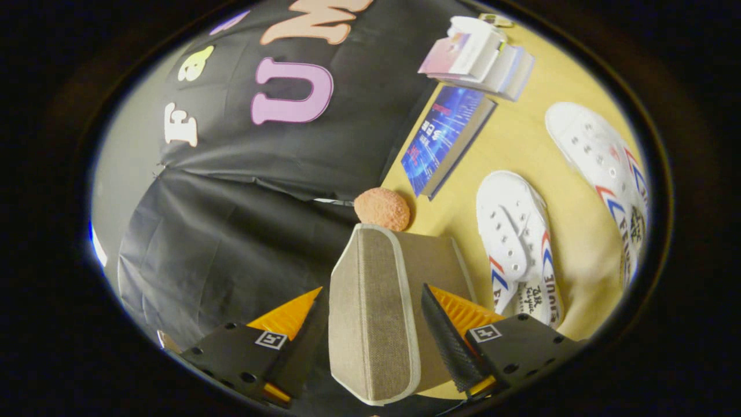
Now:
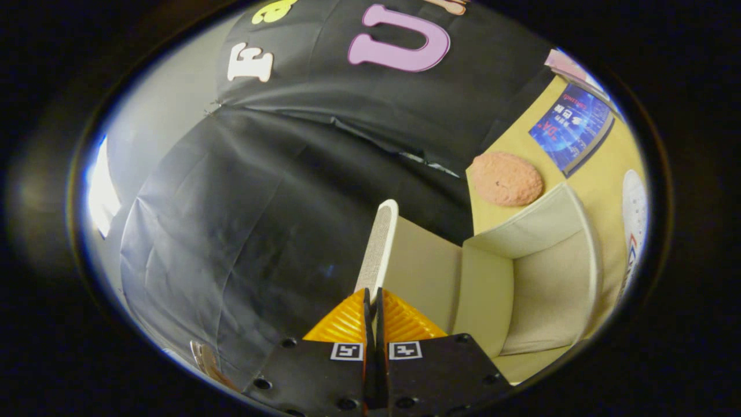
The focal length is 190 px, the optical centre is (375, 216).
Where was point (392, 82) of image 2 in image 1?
[291, 138]
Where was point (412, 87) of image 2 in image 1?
[308, 140]
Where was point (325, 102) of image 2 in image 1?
[244, 163]
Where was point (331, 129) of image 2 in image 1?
[253, 187]
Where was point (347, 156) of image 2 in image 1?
[266, 211]
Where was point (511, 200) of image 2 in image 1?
hidden
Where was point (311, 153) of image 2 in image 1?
[239, 212]
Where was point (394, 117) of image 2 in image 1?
[299, 169]
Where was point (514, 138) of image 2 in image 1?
[401, 167]
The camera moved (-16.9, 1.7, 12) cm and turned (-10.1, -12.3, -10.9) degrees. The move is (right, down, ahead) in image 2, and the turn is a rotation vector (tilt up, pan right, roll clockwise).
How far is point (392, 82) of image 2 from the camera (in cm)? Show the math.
Same point in image 1: (291, 138)
Lens distortion: too large to triangulate
Depth: about 48.1 cm
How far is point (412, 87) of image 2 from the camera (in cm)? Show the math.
Same point in image 1: (308, 140)
Lens distortion: too large to triangulate
Depth: about 48.3 cm
